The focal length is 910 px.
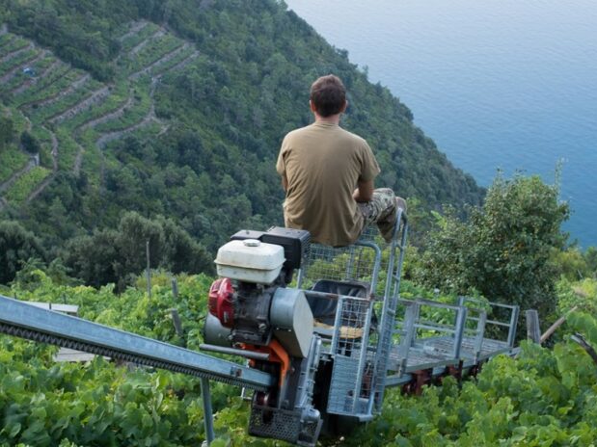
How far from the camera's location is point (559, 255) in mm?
39715

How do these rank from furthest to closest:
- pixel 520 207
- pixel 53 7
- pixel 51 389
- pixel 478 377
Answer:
pixel 53 7 → pixel 520 207 → pixel 478 377 → pixel 51 389

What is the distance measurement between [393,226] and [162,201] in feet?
195

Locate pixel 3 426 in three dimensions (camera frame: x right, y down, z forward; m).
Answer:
(-1.57, 1.08, 4.90)

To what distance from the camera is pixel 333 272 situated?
23.5 feet

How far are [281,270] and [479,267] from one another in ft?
51.9

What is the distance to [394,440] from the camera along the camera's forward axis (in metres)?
6.02

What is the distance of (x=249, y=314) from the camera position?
4746 millimetres

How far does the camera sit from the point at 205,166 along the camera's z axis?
72018 mm

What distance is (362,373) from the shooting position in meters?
5.87

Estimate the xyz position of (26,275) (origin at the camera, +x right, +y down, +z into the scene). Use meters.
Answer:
(-11.27, 2.14, 38.19)

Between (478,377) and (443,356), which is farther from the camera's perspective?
(443,356)

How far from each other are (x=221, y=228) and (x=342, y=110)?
57.3m

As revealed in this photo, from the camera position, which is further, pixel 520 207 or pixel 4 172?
pixel 4 172

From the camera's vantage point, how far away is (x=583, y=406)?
630 cm

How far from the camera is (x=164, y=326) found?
11090 millimetres

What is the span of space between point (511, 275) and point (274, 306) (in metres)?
15.6

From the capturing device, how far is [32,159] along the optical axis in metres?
62.7

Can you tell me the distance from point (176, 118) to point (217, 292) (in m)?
74.1

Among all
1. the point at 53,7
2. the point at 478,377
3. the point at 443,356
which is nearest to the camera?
the point at 478,377

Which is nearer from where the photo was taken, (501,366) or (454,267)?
(501,366)

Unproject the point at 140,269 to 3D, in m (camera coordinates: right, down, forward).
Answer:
(-7.86, 2.28, 45.58)

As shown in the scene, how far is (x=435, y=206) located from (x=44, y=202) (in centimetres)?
3197
